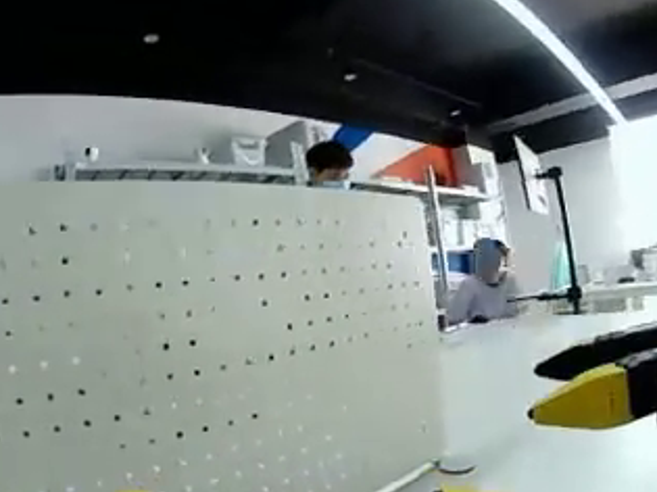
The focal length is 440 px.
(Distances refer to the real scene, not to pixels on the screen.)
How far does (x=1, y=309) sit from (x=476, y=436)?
65.7 centimetres

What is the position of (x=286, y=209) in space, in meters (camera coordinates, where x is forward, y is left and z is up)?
(0.441, 0.041, 0.037)

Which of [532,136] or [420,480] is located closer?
[420,480]

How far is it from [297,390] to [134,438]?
0.550ft

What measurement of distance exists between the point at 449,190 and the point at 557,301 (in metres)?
1.997

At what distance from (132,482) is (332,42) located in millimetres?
3195

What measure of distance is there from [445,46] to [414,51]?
0.889ft

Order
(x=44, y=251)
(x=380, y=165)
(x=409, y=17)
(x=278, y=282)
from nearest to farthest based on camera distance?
(x=44, y=251) → (x=278, y=282) → (x=409, y=17) → (x=380, y=165)

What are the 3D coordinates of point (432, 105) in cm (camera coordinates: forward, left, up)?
(421.6, -105.8, 142.3)

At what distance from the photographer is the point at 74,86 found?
2496mm

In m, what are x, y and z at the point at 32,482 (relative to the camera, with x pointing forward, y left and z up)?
(0.243, 0.223, -0.175)

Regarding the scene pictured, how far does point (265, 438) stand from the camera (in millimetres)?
385

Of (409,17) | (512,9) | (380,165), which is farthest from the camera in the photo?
(380,165)

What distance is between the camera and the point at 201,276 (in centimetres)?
37.0

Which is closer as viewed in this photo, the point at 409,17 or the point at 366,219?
the point at 366,219

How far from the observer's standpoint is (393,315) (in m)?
0.524

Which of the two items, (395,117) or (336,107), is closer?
(336,107)

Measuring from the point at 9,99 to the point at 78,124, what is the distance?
1.766 feet

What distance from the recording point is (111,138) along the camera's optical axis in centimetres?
265.8

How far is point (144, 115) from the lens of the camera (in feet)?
9.318

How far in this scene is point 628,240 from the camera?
14.563 ft

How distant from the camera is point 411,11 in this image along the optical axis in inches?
110.37

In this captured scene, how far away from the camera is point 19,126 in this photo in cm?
226.0
